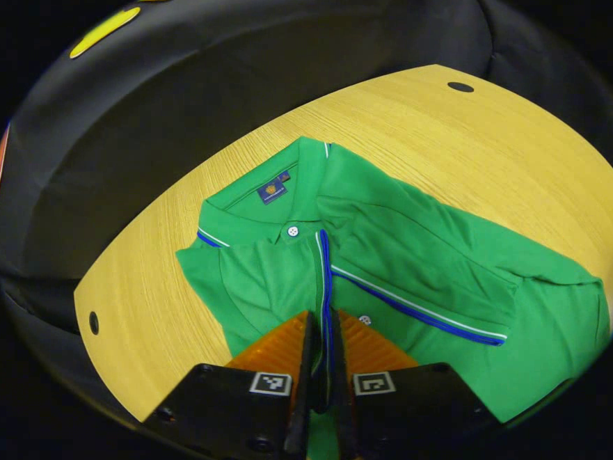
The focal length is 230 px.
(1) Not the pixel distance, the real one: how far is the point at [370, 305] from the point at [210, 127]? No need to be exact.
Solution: 29 cm
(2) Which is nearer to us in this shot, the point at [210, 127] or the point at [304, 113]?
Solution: The point at [210, 127]
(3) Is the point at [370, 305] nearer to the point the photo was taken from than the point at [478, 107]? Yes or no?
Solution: Yes
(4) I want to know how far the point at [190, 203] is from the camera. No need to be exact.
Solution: 27 cm
